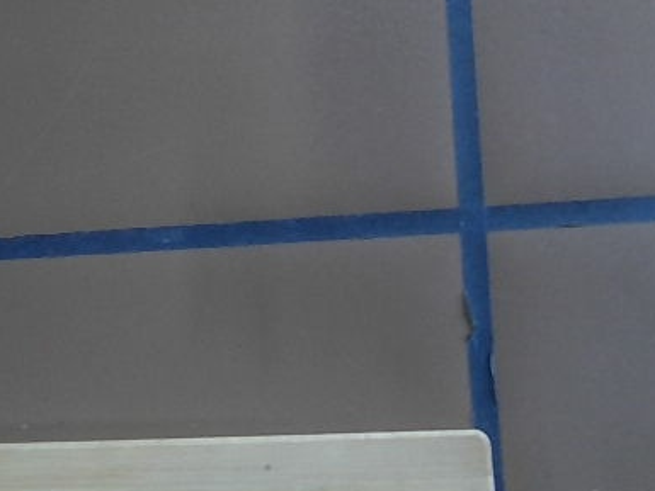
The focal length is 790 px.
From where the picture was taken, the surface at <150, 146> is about 13.0in away.
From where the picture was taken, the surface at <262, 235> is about 12.6in away.
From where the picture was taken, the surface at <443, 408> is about 11.9in away.
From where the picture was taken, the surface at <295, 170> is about 12.7in away.
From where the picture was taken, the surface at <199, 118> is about 13.0in away.
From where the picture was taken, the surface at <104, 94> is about 13.2in away.
